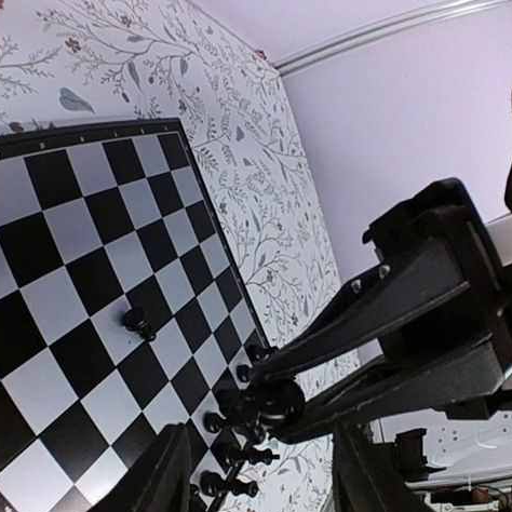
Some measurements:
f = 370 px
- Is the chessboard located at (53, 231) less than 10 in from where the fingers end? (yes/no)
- Yes
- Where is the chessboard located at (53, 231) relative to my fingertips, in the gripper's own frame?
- It's 11.1 cm left, 2.2 cm up and 10.1 cm forward in the gripper's frame.
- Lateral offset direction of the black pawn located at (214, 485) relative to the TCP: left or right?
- Going by the photo, left.
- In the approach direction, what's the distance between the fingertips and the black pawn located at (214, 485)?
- Close to 6.7 cm.
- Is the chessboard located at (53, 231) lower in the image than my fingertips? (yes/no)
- No.
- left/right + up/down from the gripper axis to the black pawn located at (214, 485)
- The in-plane displacement from the gripper axis to the black pawn located at (214, 485) amounts to 3.2 cm left and 15.2 cm down.
